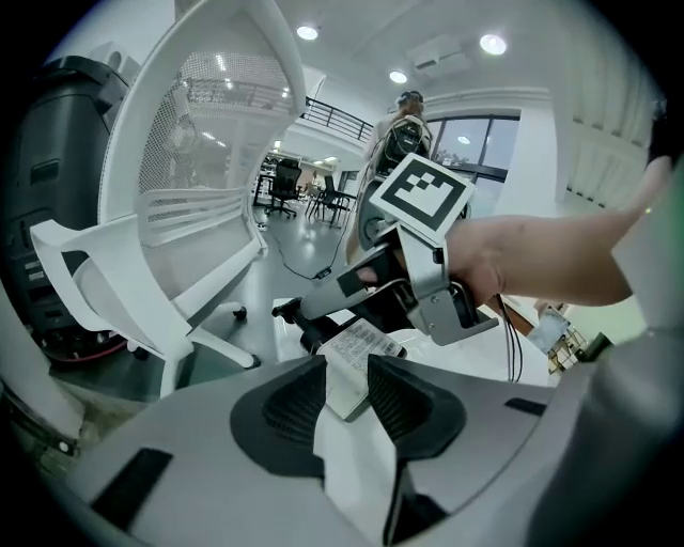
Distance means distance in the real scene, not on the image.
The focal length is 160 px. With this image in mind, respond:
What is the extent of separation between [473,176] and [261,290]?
5.170m

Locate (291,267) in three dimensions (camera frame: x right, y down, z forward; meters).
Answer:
(-0.479, -0.083, 1.408)

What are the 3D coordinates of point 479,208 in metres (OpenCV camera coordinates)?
(3.342, -1.697, 3.177)

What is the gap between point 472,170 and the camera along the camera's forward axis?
310.4 cm

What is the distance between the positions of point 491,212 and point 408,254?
4.729 m

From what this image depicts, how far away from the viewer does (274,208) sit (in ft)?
9.538

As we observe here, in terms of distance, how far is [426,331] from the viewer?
130 millimetres

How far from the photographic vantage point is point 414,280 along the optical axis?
0.109 m

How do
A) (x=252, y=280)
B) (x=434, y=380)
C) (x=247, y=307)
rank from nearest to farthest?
1. (x=434, y=380)
2. (x=247, y=307)
3. (x=252, y=280)

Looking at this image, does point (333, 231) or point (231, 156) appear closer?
point (231, 156)

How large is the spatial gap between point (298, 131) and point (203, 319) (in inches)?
219.31

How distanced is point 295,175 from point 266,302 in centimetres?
292.1

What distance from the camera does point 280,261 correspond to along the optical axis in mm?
1419

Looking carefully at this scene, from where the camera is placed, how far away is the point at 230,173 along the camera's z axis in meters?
0.294

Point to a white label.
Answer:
(362, 350)

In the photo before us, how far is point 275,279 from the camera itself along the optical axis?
115.4 centimetres

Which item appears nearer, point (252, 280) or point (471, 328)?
point (471, 328)

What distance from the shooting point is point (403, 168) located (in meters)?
0.117
